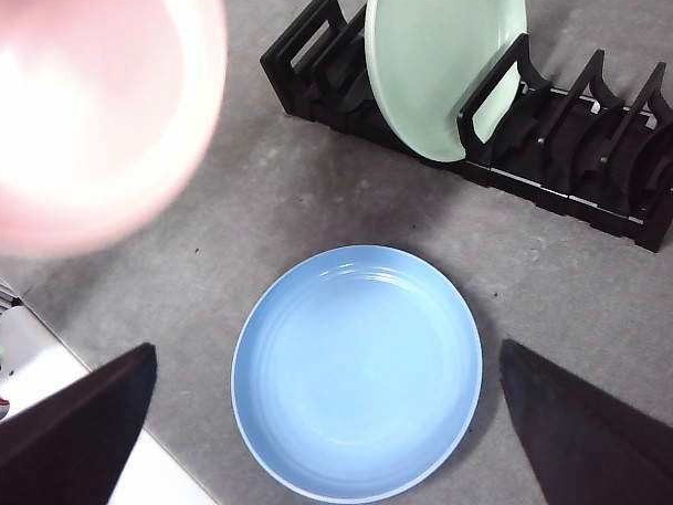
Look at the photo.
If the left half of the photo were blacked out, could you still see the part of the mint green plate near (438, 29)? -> yes
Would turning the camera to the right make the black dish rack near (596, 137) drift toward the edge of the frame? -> no
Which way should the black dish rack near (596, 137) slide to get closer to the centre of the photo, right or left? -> left
